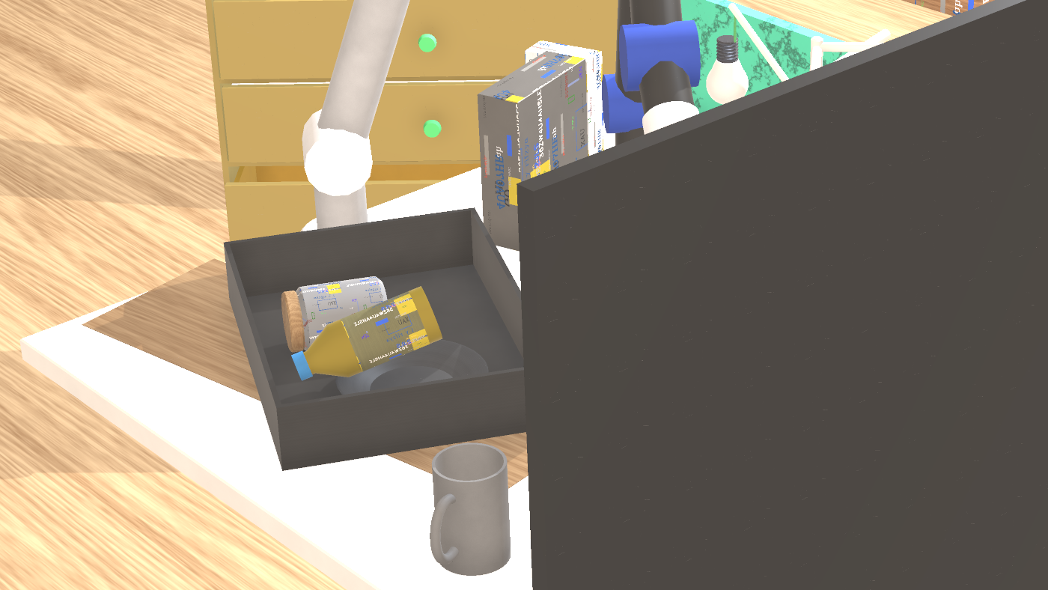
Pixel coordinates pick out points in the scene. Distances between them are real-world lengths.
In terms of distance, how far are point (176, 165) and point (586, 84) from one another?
195.0cm

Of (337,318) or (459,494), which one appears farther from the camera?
(337,318)

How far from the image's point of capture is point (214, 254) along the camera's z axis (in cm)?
434.4

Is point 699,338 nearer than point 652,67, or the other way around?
point 699,338

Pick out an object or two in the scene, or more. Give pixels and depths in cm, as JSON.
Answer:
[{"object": "mug", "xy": [470, 509], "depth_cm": 220.5}, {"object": "bulb", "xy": [727, 73], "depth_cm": 273.3}]

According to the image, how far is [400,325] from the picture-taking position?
251.5 cm

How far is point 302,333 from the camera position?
259.5 cm

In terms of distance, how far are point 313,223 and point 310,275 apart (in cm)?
11.1

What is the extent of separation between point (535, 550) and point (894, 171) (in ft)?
1.546

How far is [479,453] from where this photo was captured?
88.76 inches

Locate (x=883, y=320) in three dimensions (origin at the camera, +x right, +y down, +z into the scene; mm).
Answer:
(330, 24, 2154)

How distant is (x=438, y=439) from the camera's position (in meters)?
2.449

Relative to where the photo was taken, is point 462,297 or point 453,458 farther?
point 462,297

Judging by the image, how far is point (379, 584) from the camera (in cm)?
223.2

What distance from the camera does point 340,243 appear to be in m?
2.761

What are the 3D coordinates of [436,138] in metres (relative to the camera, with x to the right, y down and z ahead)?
(-0.136, -0.241, 3.619)

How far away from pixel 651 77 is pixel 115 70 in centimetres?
296.7

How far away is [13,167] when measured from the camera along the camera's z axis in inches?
186.19
